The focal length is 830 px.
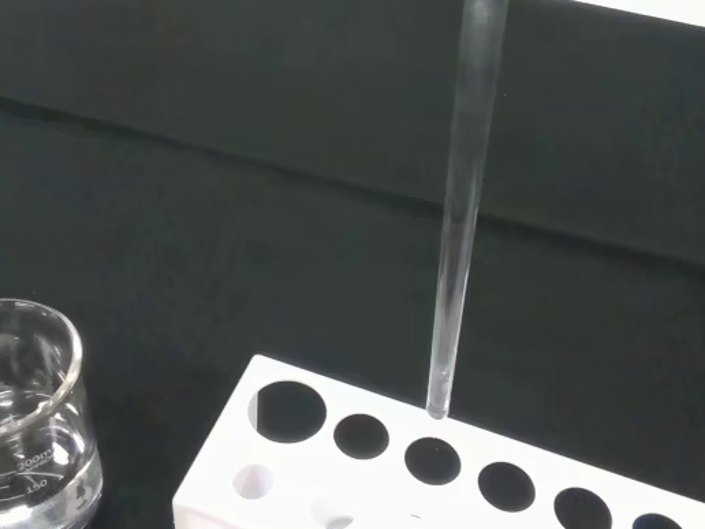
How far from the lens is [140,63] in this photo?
65.0 centimetres

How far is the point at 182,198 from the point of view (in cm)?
54.3

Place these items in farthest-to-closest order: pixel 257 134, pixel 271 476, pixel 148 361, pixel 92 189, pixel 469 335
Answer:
1. pixel 257 134
2. pixel 92 189
3. pixel 469 335
4. pixel 148 361
5. pixel 271 476

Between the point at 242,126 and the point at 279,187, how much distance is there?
73 millimetres

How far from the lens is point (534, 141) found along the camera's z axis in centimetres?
62.6

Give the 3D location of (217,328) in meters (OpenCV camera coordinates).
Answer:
(-0.075, 0.036, 0.469)

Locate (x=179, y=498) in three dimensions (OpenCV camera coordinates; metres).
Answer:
(-0.061, 0.083, 0.302)

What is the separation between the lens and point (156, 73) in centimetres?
64.1

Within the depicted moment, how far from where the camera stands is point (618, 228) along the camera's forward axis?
0.563 m

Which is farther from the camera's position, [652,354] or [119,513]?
[652,354]

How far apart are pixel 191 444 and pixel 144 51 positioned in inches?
14.41

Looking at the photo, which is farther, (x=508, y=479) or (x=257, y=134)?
(x=257, y=134)

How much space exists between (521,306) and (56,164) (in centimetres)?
31.5

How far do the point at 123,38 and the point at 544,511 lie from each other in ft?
1.702

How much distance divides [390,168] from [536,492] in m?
0.312

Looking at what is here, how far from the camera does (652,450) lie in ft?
1.440

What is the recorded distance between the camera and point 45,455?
0.329m

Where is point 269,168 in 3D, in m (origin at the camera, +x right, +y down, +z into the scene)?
(-0.057, -0.066, 0.573)

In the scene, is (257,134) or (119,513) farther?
(257,134)

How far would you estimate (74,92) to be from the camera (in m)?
0.614

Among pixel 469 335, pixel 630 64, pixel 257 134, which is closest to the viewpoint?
pixel 469 335

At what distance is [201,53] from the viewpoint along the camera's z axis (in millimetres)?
668

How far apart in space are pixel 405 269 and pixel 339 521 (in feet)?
0.742
